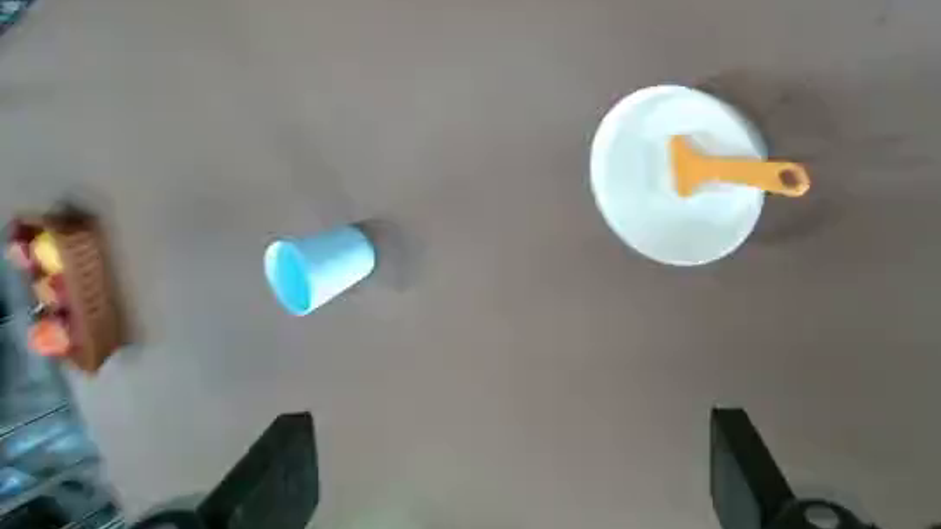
### How far off is the small white plate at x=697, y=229 from the hand's fingertips (inches)?
12.3 inches.

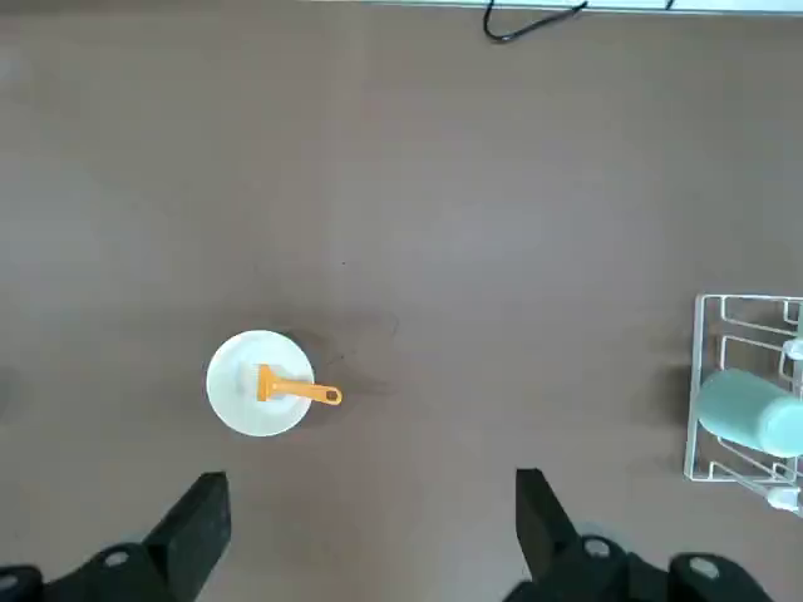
### How far off is the small white plate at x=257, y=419 from the hand's fingertips (inches)?
17.3 inches.

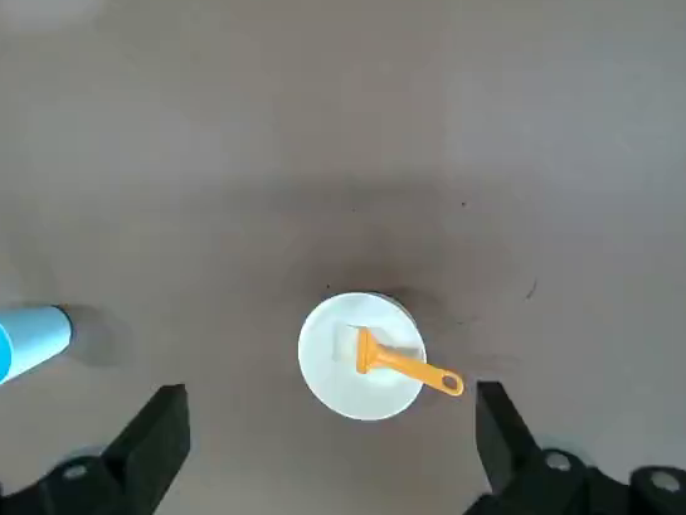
### How far off is the small white plate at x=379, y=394 from the hand's fingertips (inches)?
12.8 inches.

